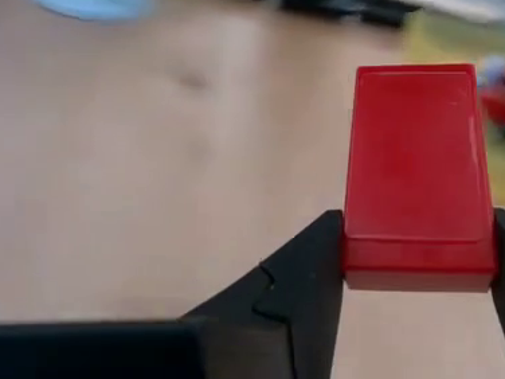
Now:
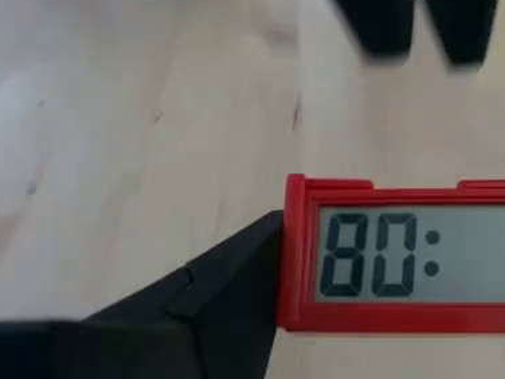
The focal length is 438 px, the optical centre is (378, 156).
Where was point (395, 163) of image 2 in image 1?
[285, 202]
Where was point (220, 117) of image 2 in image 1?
[132, 153]
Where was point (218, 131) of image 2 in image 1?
[129, 165]
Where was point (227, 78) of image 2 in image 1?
[141, 118]
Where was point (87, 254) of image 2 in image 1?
out of view
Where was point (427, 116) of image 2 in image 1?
[317, 163]
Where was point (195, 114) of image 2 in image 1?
[108, 149]
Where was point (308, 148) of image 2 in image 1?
[210, 185]
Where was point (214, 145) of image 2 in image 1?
[124, 179]
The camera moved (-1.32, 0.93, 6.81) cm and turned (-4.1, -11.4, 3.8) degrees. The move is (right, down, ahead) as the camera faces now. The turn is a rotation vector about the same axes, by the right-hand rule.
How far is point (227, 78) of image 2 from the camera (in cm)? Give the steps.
Same point in image 1: (141, 118)
Lens distortion: small
Corrected for the turn = (141, 118) rotated by (4.1, 11.4, -3.8) degrees = (240, 102)
Shift in y = 102 − 78 = 24 px
Pixels from centre = 102 − 156 = -54 px
Depth = (focal length × move down − pixels from centre × move ahead) / shift = (438 × 0.93 − (-54) × 6.81) / 24 = (407.34 − (-367.74)) / 24 = 775.08 / 24 = 32.3 cm
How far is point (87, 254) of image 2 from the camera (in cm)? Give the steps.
Same point in image 1: out of view, so can't triangulate
Depth ≈ 21.3 cm
